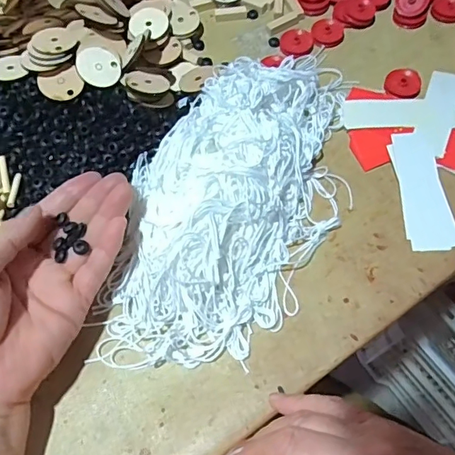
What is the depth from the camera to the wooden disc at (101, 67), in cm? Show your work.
Edges: (75, 67), (121, 67)
Real span parallel to the image plane ~ 3.6 cm
Apparent span = 121 - 75 = 46 px
Focal length ~ 490 px
Distance = focal length * real span / apparent span = 490 * 3.6 / 46 = 38.3 cm
